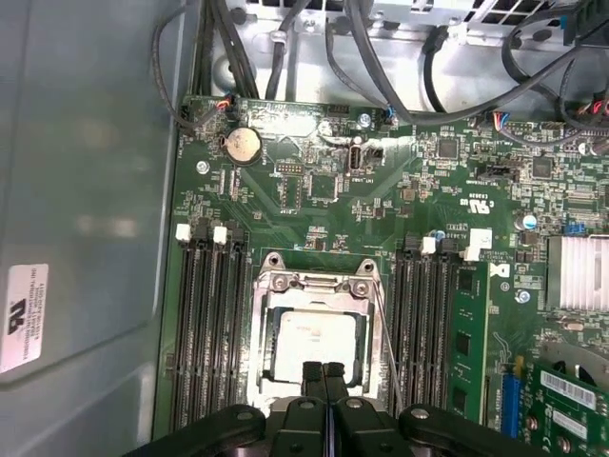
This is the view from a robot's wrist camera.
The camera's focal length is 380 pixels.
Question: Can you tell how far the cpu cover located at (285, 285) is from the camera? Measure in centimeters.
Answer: 21.5 cm.

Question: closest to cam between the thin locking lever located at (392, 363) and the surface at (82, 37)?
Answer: The surface at (82, 37).

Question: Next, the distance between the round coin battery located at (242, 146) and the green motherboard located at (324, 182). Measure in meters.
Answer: 0.052 m.

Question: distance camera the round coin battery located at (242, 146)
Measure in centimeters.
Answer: 22.0 cm.

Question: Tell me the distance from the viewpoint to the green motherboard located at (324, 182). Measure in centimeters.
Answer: 22.5 cm.

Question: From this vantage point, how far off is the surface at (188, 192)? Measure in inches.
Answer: 8.8 in.

